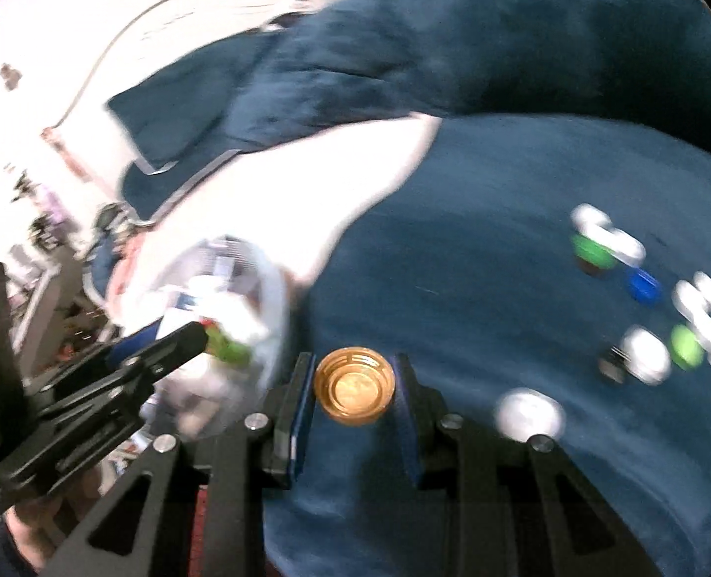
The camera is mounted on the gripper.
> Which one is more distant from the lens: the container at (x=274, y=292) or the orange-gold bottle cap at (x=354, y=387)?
The container
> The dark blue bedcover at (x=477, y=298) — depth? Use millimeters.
Approximately 228 millimeters
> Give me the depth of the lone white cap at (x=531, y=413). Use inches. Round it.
Approximately 6 inches
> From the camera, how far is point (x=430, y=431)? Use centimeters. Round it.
Approximately 8 centimeters
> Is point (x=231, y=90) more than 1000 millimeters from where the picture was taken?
No
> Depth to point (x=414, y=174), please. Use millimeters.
Approximately 354 millimeters
